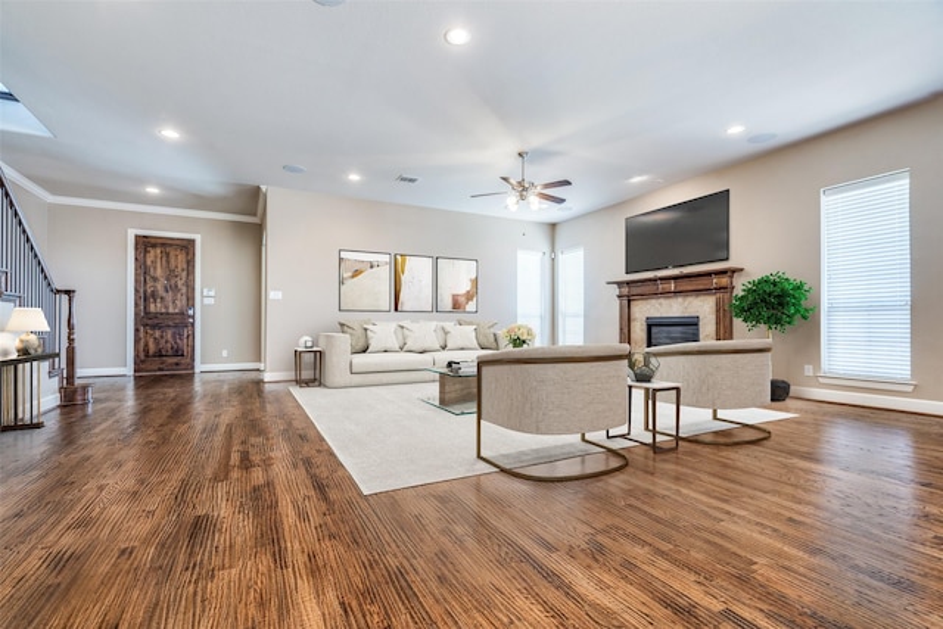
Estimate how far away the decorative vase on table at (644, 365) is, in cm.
315.2
